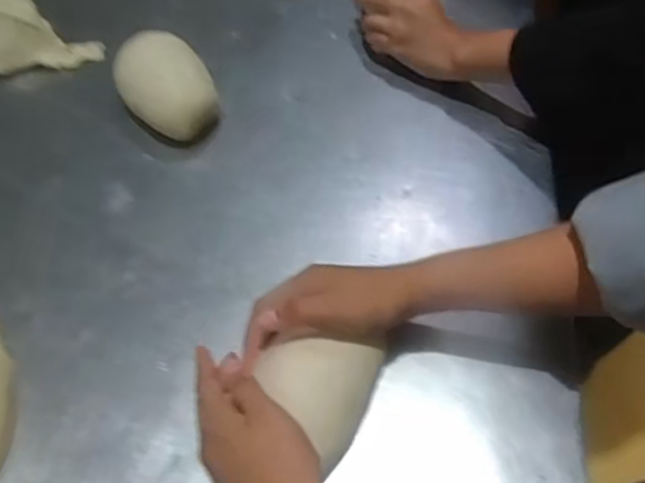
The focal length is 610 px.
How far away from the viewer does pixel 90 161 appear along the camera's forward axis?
61.8 cm

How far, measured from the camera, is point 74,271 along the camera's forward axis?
0.561 metres

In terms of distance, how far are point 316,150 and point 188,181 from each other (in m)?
0.132

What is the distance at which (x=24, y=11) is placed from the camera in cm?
69.8

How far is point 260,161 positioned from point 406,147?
0.149 m

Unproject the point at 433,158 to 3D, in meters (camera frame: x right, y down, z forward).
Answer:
(0.111, -0.082, 0.607)

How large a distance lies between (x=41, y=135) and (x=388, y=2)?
384mm

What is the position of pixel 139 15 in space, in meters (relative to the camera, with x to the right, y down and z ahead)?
(-0.230, -0.283, 0.776)

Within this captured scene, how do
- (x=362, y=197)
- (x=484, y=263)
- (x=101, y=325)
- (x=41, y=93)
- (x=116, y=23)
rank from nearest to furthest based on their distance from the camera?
(x=484, y=263) → (x=101, y=325) → (x=362, y=197) → (x=41, y=93) → (x=116, y=23)

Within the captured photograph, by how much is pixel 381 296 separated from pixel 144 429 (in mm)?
213

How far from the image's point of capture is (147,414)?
48.0 cm

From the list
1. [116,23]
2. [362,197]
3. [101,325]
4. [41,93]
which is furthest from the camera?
[116,23]

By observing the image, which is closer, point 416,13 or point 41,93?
point 416,13

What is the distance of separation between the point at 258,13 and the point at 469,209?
37.0 cm

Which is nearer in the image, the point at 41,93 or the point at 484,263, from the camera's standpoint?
the point at 484,263

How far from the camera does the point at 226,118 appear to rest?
0.643 meters

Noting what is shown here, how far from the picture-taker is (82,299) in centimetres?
54.5

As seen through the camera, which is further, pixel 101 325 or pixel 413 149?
pixel 413 149

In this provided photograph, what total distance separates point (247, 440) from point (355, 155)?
326 millimetres

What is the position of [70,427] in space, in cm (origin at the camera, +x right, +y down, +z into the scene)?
(-19.5, 14.4, 47.2)

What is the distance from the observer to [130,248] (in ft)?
1.874

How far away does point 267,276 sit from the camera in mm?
546

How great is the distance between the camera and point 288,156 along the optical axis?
24.63 inches
